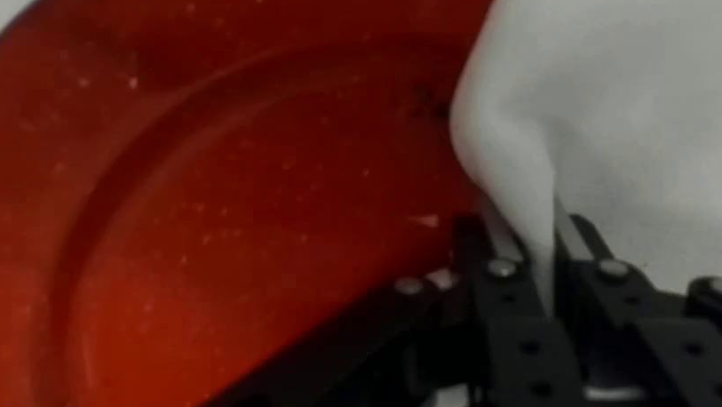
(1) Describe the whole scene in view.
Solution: A round red plate with a raised ring and scattered pale specks fills the left side of the view. Soft white material that looks like cloth or tissue covers the upper right. Black gripper parts with metal screws reach in from the bottom, and the picture is blurry.
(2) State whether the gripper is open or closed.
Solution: The gripper looks closed, with its fingers pinched around some material.
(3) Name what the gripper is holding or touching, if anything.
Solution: It is holding a fold of soft white material that looks like cloth or tissue.
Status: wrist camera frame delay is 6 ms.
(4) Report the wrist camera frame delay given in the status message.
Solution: The wrist camera frame delay is 6 ms.
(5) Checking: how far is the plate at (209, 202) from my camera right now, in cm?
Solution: 17.4 cm
